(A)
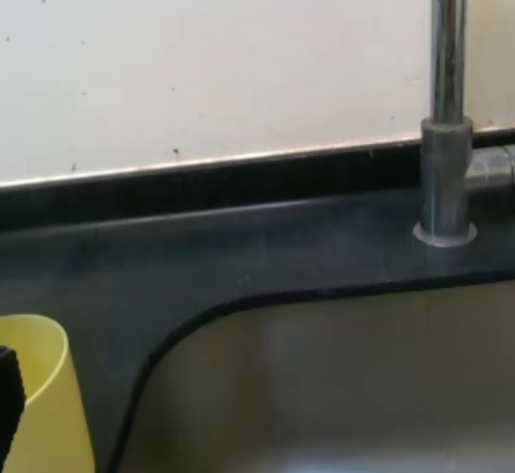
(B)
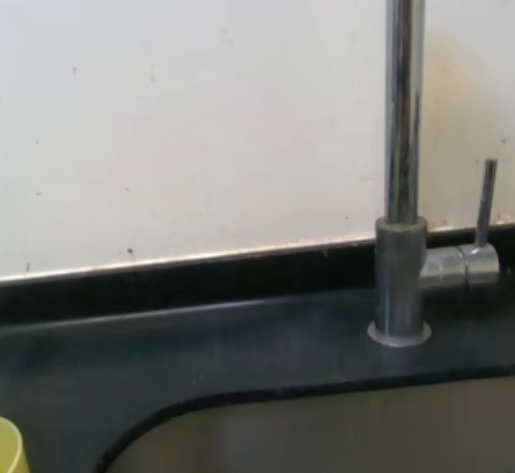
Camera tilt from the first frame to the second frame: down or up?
Up
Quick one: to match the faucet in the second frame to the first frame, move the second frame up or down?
Up
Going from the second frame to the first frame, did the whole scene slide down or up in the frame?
Up
